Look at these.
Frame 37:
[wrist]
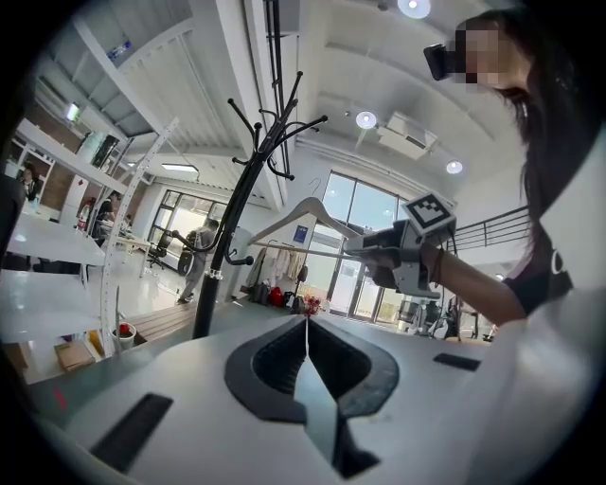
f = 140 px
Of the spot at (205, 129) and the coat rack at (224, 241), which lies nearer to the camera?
the coat rack at (224, 241)

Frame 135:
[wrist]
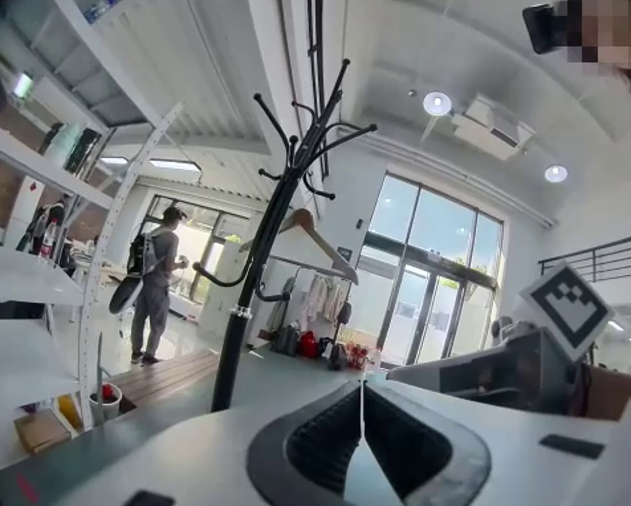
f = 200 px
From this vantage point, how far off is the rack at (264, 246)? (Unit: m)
roughly 0.50 metres

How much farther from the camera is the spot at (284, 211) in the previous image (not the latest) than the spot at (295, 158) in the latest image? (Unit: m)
3.29 metres

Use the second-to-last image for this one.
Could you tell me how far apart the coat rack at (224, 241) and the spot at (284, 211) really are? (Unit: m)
roughly 3.60 metres

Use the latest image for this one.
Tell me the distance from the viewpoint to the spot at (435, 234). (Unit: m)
roughly 4.02 metres

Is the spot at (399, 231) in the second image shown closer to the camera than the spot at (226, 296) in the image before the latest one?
no

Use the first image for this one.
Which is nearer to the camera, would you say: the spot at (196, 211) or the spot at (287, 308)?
the spot at (287, 308)

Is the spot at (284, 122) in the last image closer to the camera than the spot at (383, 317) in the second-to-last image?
yes

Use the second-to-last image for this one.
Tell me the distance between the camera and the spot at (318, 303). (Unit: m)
roughly 3.44 metres

